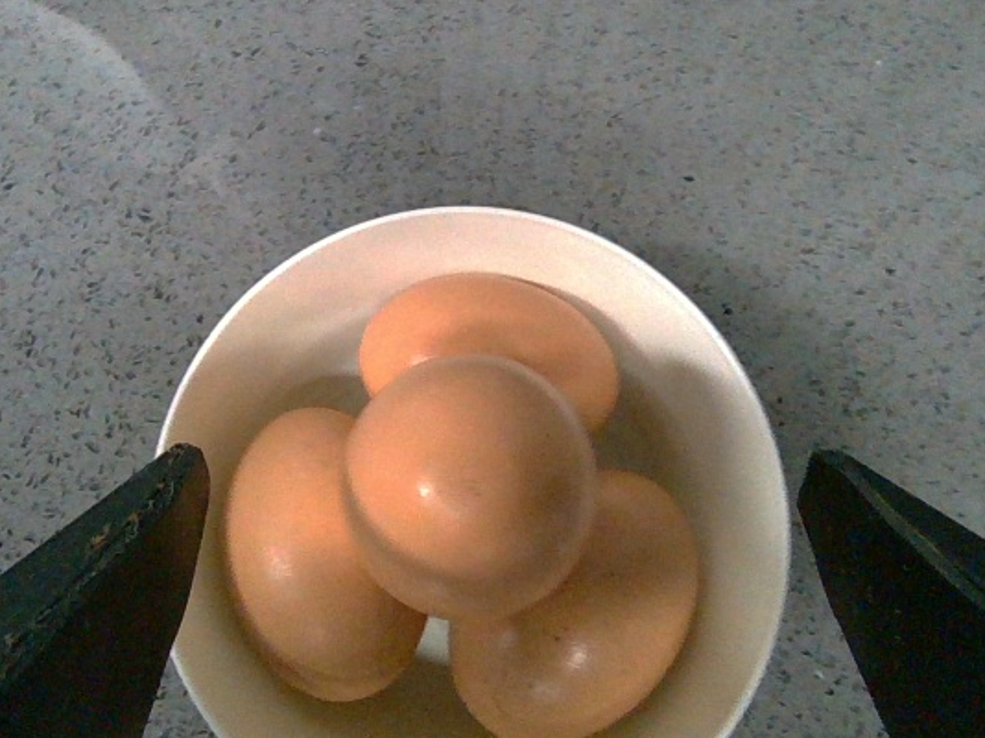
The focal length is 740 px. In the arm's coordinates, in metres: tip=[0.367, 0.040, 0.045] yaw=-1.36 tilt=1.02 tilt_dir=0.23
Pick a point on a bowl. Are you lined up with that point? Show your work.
Bowl: pixel (687, 425)
Spot straight below the gripper: (490, 469)
Error right in the picture ≈ 0.043 m
Error up in the picture ≈ 0.023 m
Picture right, in the arm's axes = (cos(yaw), sin(yaw)) = (cos(-1.36), sin(-1.36)) = (0.209, -0.978)
Picture up, in the arm's axes = (-sin(yaw), cos(yaw)) = (0.978, 0.209)
Move = error right * picture right + error up * picture up = 0.043 * (0.209, -0.978) + 0.023 * (0.978, 0.209) = (0.031, -0.037) m
Goal = tip + move = (0.367, 0.040) + (0.031, -0.037) = (0.398, 0.003) m
Length of the move = sqrt(0.031^2 + (-0.037)^2) = 0.048 m
Lined up (within 0.02 m)? 0.048 >= 0.02, so no
